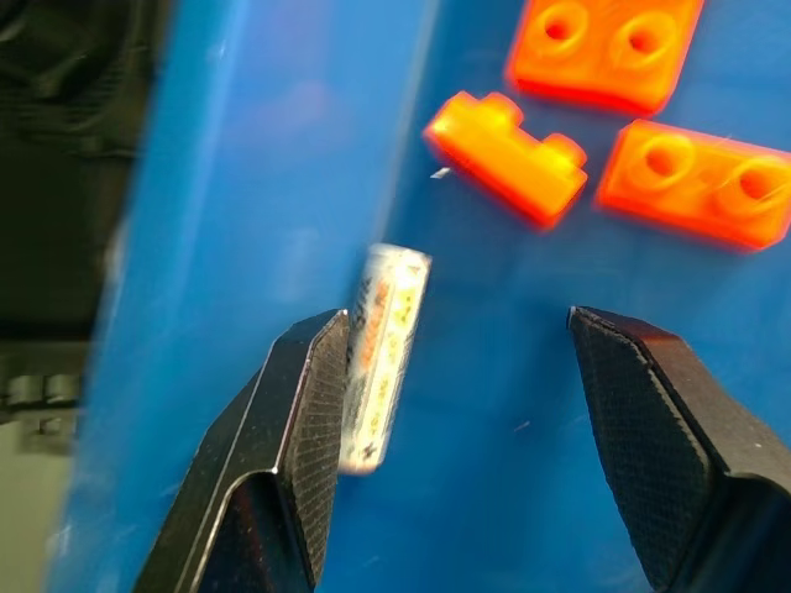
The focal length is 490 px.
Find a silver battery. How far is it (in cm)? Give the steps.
Location: (384, 352)
Edges: (350, 473), (402, 247)
Size in pixels = √((402 - 350)² + (473 - 247)²) = 232 px
Real size ≈ 5.2 cm
Distance from the camera = focal length × real size / size in pixels = 490 × 5.2 / 232 = 11.0 cm
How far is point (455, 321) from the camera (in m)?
0.114
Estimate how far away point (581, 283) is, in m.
0.107
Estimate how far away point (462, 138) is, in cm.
10.2
